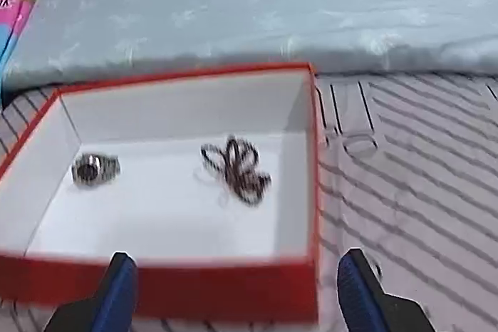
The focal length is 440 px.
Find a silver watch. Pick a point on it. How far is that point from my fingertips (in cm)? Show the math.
Where the fingertips would meet: pixel (240, 275), depth ≈ 12.9 cm
Silver watch: pixel (94, 168), depth ≈ 35.8 cm
Forward = object depth − fingertip depth = 35.8 − 12.9 = 22.9 cm
Right of the fingertips ≈ -12.0 cm
Down from the fingertips ≈ -2.4 cm
Total distance = √(forward² + right² + down²) = √(22.9² + (-12.0)² + (-2.4)²) = 26.0 cm
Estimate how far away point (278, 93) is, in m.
0.35
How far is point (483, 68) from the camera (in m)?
0.38
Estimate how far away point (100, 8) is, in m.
0.58
